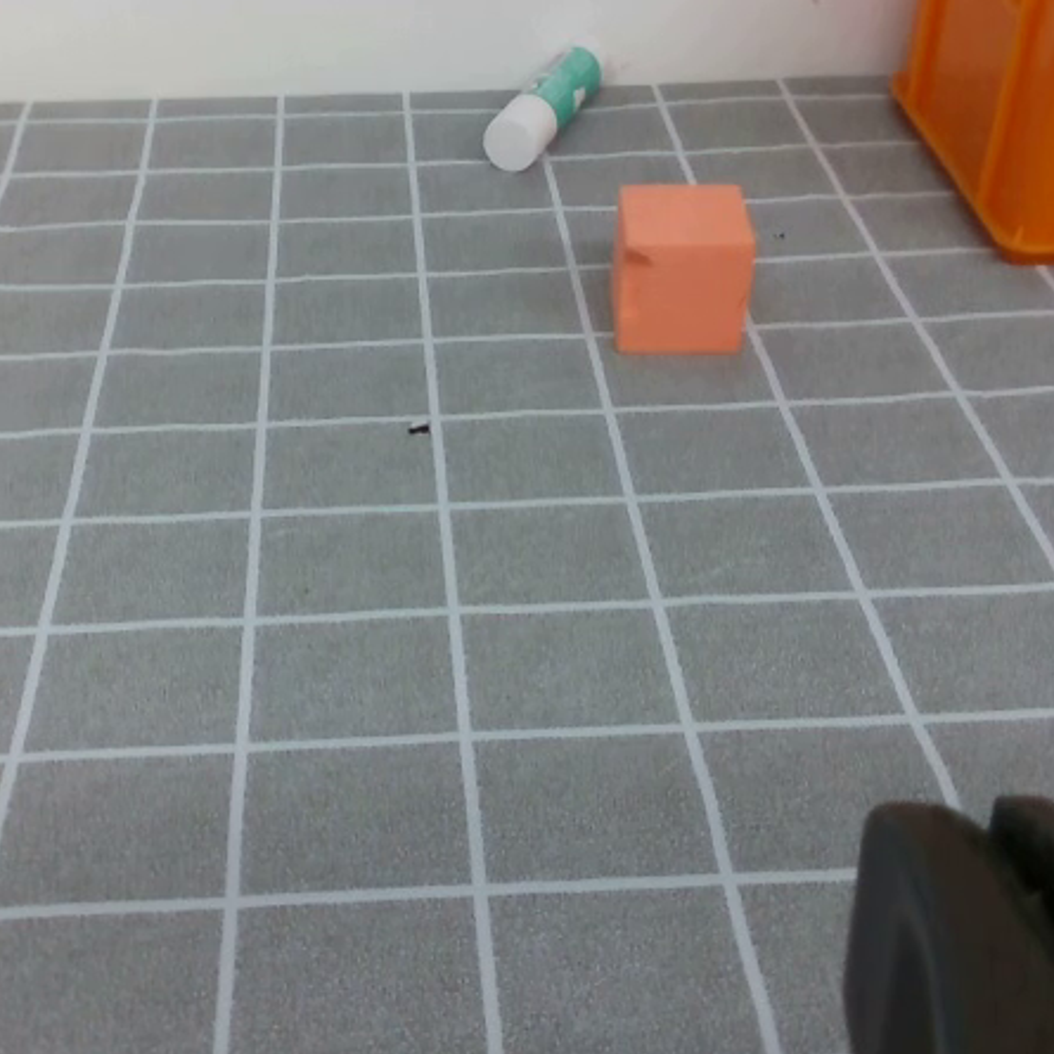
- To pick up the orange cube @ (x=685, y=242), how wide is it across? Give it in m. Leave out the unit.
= 0.039
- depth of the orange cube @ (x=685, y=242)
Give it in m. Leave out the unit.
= 0.412
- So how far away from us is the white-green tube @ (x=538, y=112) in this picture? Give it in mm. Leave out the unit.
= 532
